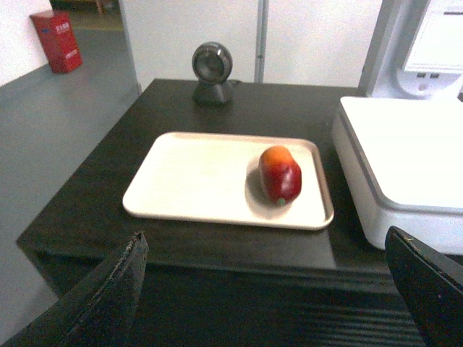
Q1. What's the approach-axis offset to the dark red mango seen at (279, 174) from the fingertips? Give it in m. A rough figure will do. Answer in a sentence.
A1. The forward offset of the dark red mango seen at (279, 174) from the gripper's fingertips along the gripper's pointing direction is 0.27 meters.

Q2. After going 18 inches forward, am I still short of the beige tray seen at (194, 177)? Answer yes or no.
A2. No

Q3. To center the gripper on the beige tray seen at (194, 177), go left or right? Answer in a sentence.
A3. Relative to the end effector, the beige tray seen at (194, 177) falls on the left.

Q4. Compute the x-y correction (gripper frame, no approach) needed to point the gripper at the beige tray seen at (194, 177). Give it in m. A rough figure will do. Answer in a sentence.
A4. In the gripper frame, pointing the fingers straight at the beige tray seen at (194, 177) calls for a shift of 0.08 meters to the left and 0.17 meters down.

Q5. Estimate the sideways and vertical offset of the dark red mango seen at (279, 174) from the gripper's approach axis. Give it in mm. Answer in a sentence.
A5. The sideways and vertical offset from the gripper's axis to the dark red mango seen at (279, 174) is 50 millimeters to the right and 129 millimeters down.

